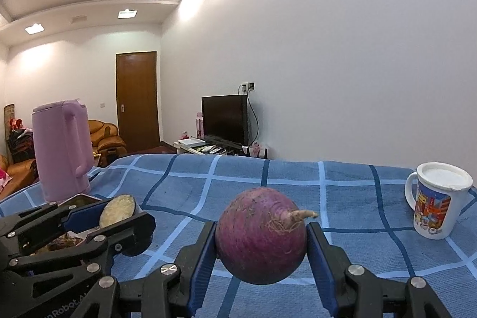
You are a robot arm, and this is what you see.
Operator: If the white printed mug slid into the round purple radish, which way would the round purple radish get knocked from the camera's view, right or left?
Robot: Left.
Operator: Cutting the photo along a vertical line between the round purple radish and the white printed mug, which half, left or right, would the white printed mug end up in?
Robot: Right.
